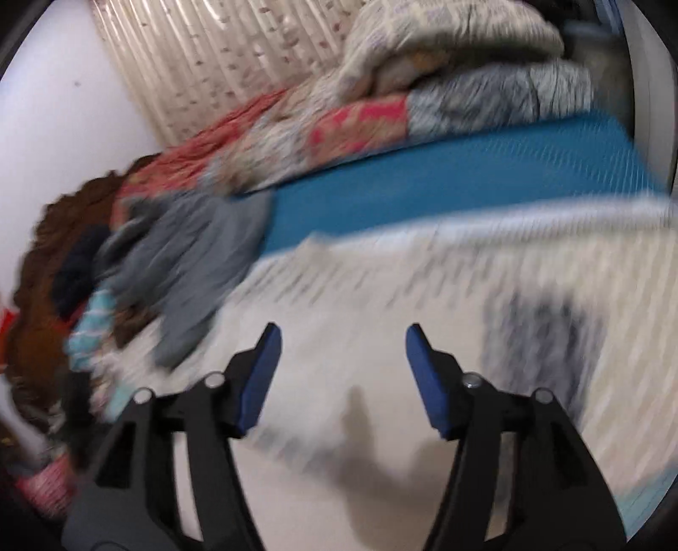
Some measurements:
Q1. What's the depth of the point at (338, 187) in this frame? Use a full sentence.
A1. The range from the camera to the point at (338, 187) is 52.5 cm.

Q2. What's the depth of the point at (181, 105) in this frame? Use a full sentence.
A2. The range from the camera to the point at (181, 105) is 107.0 cm.

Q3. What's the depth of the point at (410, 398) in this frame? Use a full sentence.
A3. The range from the camera to the point at (410, 398) is 21.3 cm.

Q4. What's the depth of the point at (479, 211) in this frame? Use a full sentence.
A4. The range from the camera to the point at (479, 211) is 31.6 cm.

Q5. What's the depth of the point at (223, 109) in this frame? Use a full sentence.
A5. The range from the camera to the point at (223, 109) is 109.5 cm.

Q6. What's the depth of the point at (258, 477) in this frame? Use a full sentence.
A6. The range from the camera to the point at (258, 477) is 21.3 cm.

